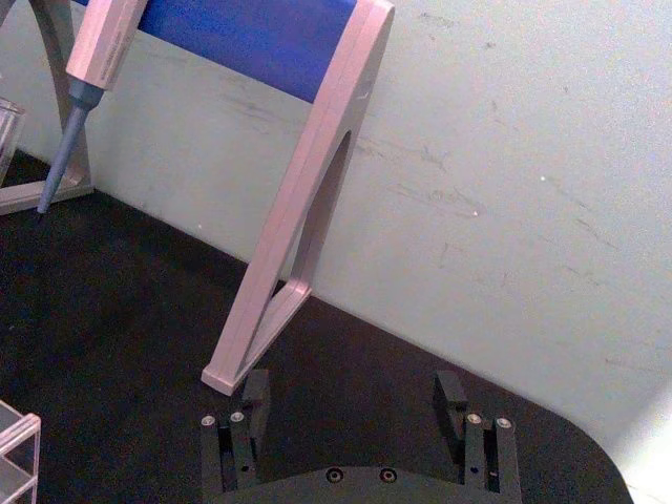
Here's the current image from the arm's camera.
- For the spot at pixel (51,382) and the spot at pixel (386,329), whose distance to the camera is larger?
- the spot at pixel (386,329)
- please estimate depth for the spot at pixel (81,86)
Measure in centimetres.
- 26.3 centimeters
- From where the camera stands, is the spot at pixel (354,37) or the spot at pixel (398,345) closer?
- the spot at pixel (354,37)
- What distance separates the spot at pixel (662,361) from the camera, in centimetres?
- 38.1 centimeters
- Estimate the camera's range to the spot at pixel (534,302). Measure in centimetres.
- 39.4 centimeters
